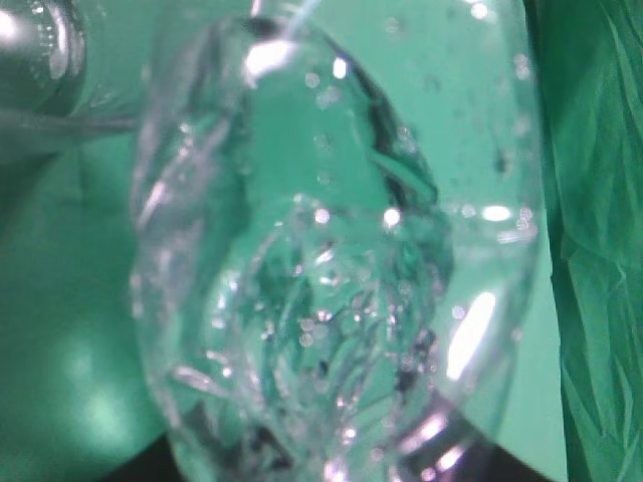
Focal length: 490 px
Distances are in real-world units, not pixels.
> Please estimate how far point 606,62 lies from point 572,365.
23.8cm
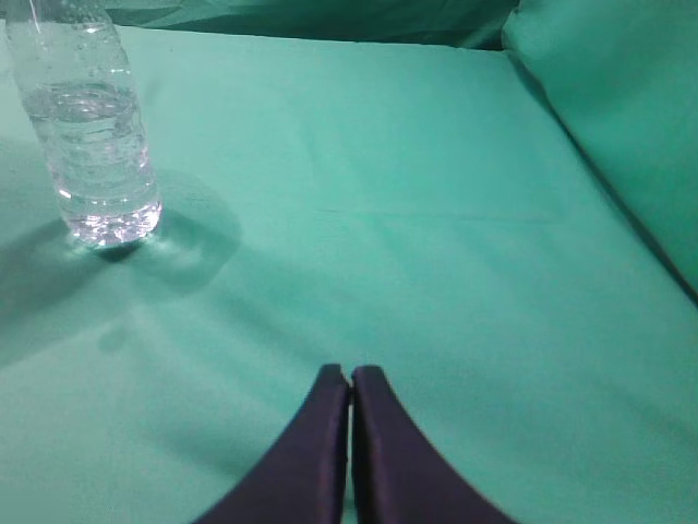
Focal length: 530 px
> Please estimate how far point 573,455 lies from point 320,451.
20.5cm
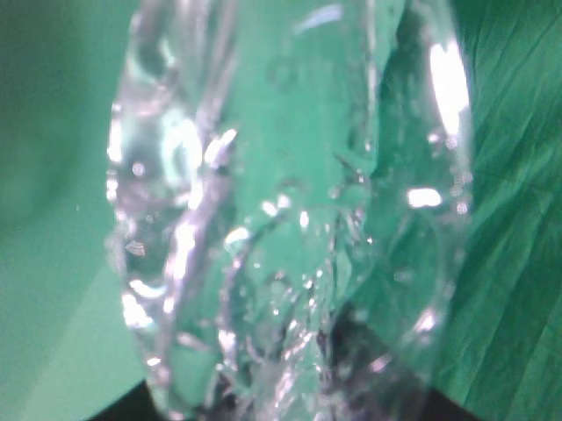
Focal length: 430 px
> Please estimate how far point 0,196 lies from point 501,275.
37.2cm
